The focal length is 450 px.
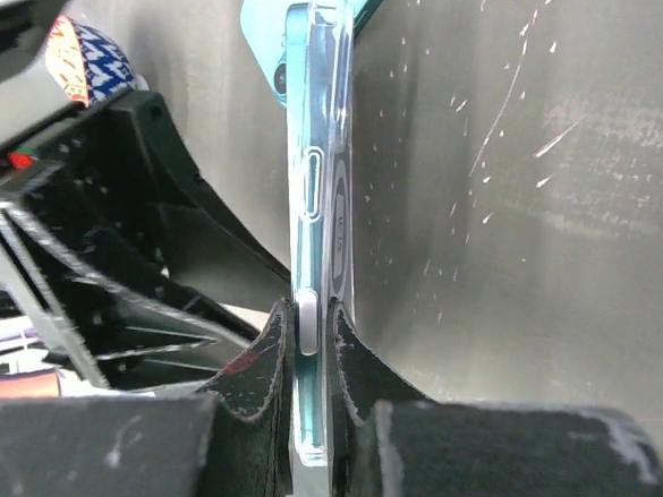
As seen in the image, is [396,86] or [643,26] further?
[396,86]

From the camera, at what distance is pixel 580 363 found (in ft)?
0.457

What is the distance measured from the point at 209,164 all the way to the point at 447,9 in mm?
188

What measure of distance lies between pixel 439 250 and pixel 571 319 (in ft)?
0.170

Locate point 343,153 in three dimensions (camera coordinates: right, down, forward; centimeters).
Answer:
(0.4, -3.0, 13.9)

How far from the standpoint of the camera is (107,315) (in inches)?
6.76

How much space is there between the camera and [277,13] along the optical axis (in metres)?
0.212

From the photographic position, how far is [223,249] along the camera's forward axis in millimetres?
197

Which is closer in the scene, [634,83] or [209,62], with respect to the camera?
[634,83]

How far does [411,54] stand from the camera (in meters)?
0.169

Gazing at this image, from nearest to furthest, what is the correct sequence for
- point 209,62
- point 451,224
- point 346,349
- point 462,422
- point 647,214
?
point 462,422 → point 346,349 → point 647,214 → point 451,224 → point 209,62

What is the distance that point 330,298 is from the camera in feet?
0.452

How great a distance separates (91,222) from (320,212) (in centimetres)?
7.9

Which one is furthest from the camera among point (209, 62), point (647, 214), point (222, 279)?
point (209, 62)

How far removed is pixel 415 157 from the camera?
174mm

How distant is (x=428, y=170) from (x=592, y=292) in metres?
0.070

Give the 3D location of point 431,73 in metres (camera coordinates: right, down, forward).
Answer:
(0.037, -0.065, 0.164)

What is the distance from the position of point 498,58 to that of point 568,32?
0.071ft

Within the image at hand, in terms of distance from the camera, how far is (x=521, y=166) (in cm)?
14.4

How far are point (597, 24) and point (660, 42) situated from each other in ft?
0.055

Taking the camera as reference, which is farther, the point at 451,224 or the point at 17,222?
the point at 451,224

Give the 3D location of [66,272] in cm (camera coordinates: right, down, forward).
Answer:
(-9.1, 0.8, 15.0)

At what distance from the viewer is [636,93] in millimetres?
119
